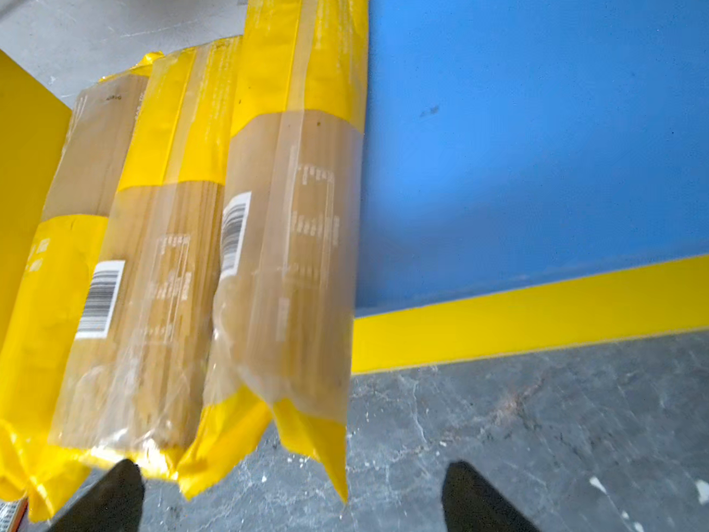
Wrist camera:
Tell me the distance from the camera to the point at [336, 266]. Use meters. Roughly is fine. Depth: 0.15 metres.
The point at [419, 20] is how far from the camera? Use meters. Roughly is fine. Estimated at 0.23 metres.
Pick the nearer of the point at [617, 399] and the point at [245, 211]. That would be the point at [245, 211].
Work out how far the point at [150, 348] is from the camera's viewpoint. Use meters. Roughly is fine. Roughly 0.15 metres from the viewpoint.
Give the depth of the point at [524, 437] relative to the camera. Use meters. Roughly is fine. Looks like 0.26 metres.
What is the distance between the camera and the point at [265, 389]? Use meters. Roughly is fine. Maybe 0.12 metres.
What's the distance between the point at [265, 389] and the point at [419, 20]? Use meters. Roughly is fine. About 0.22 metres.
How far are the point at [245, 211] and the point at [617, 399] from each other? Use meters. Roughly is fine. Straight line: 0.25 metres.
